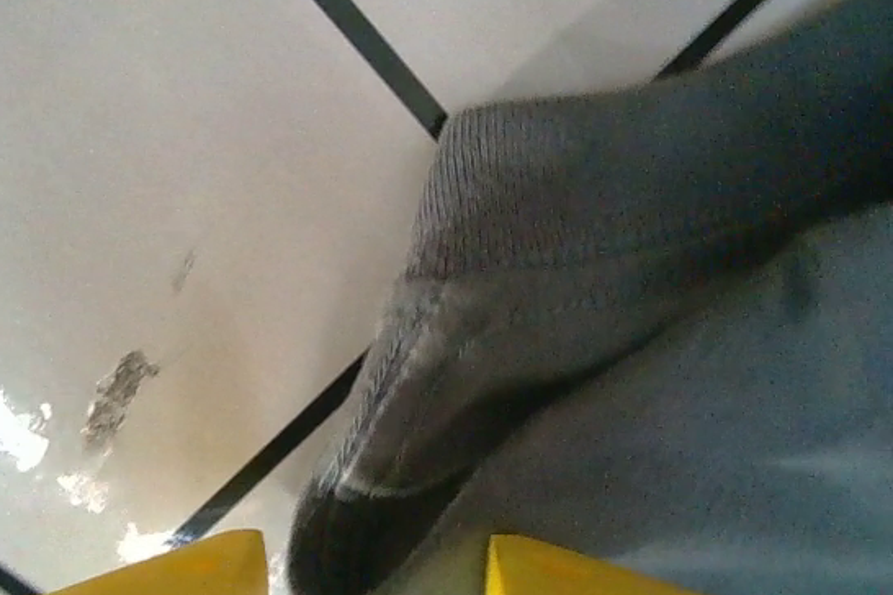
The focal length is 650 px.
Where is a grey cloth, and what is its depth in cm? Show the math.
Location: (604, 236)
Edges: (568, 99), (622, 557)
Size in the image = sqrt((622 - 568)**2 + (557 - 99)**2) = 461 px
True size ~ 7.1 cm
Distance from the camera = focal length * true size / size in the image = 650 * 7.1 / 461 = 10.0 cm
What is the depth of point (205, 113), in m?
0.092
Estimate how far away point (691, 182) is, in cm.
10.0
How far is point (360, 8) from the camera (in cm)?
9.1
